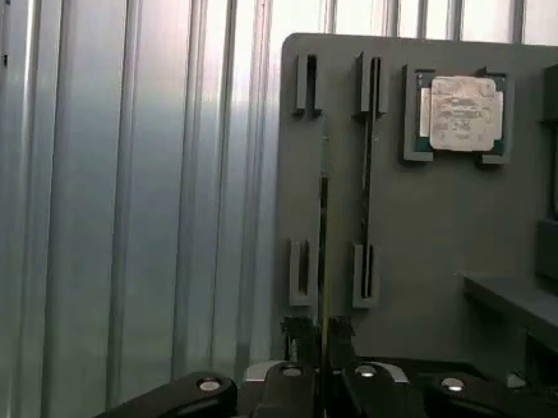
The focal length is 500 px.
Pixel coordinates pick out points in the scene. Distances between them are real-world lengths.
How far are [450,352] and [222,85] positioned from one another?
8.44 inches

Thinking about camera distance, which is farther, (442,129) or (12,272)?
(12,272)

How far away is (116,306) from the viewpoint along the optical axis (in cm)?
31.2

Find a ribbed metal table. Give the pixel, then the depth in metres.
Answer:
(111, 185), 0.308 metres

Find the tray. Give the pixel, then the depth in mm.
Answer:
(432, 238), 305 mm

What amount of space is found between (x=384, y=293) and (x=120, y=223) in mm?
166

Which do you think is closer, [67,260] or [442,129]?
[442,129]

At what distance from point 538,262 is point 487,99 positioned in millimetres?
105

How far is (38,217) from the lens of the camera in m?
0.309

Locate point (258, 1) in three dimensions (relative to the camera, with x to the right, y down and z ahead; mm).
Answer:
(-13, -130, 308)

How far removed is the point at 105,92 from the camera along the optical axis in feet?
0.999

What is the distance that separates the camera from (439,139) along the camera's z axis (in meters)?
0.289

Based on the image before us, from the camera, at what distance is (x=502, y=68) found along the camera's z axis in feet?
0.946

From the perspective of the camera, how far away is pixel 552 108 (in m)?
0.291

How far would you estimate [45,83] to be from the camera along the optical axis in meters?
0.304

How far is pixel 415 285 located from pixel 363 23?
0.164m

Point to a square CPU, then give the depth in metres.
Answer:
(460, 113), 0.288 metres

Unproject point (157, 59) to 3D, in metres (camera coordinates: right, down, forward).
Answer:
(-0.074, -0.092, 0.304)

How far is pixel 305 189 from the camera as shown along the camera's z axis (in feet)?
0.994

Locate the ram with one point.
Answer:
[324,238]
